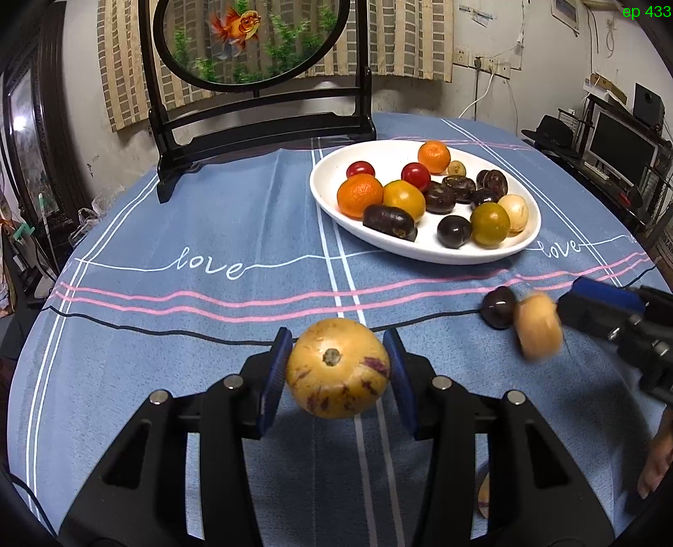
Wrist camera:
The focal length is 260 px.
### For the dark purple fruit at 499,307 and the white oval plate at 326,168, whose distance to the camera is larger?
the white oval plate

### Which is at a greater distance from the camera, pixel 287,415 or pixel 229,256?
pixel 229,256

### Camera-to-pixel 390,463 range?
roughly 105 millimeters

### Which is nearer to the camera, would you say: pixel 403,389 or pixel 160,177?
pixel 403,389

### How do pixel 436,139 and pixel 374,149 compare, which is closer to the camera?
pixel 374,149

